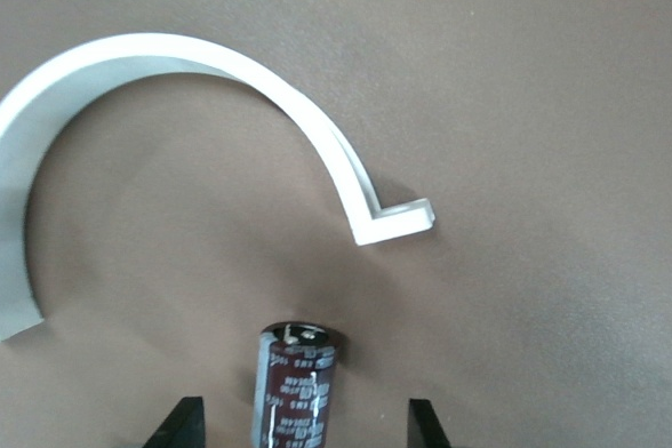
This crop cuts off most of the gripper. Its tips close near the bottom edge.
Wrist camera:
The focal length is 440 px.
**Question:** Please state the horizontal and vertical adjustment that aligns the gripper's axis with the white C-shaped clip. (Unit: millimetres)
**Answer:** 54 to the left, 136 up

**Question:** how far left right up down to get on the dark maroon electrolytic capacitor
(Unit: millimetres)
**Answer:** 2 to the left, 17 up

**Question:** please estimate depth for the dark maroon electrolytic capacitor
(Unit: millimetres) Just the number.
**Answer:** 159

